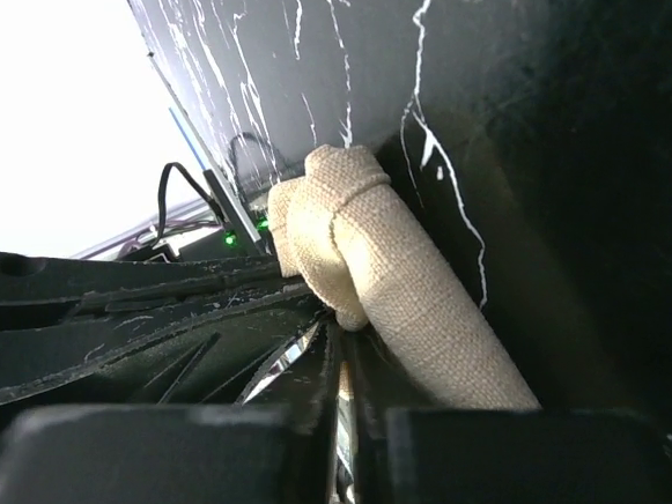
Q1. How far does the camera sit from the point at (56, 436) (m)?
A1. I'd estimate 0.033 m.

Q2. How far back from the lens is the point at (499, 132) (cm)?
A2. The depth is 6.3 cm.

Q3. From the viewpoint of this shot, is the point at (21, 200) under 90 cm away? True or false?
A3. True

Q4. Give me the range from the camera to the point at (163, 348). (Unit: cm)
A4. Looks like 11.4 cm.

